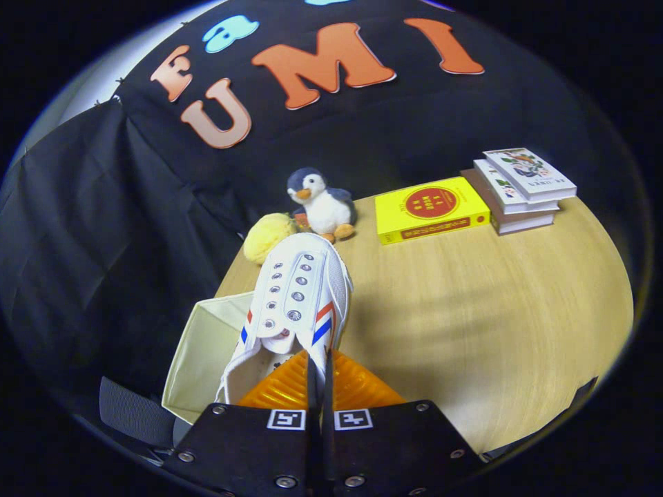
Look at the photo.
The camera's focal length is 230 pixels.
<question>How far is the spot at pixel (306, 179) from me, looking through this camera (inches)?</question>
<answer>20.7 in</answer>
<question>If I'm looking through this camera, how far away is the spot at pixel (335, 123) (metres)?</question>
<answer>0.624 m</answer>
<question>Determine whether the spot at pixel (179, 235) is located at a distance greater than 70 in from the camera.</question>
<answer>no</answer>
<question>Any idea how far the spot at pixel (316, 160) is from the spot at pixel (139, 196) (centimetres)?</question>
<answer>89.1 cm</answer>
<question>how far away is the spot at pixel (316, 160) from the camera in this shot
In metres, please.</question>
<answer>0.757 m</answer>
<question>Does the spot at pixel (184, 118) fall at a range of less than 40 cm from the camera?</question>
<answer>no</answer>
